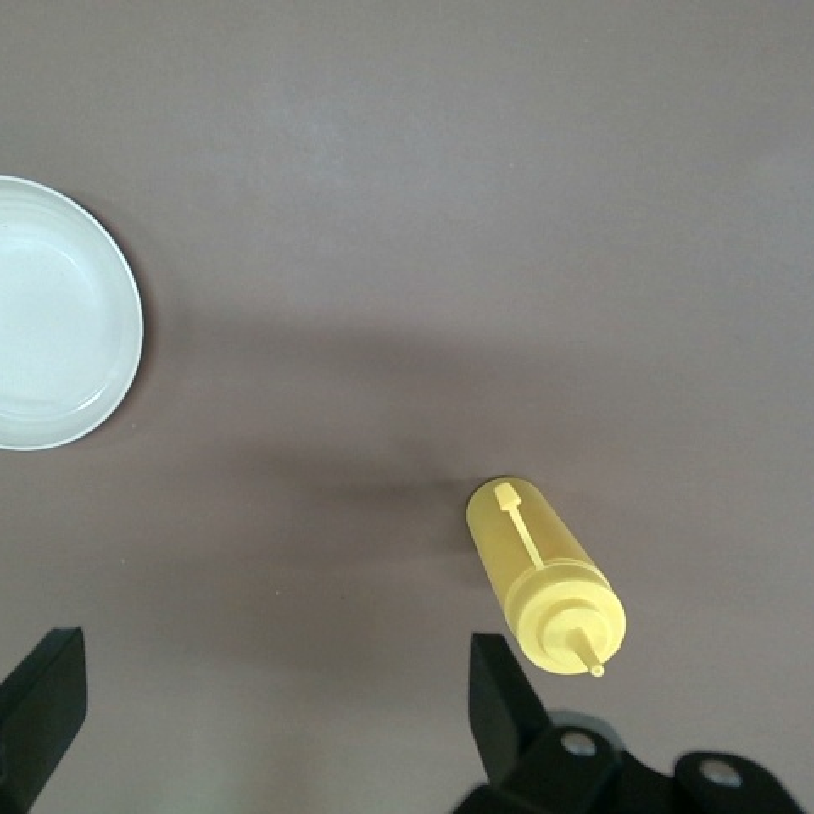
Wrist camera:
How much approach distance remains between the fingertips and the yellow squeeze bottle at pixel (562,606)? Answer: ~0.193 metres
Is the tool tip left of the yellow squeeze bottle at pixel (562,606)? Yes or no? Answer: yes
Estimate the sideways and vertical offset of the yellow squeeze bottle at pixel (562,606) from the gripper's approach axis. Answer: right 0.144 metres / down 0.073 metres
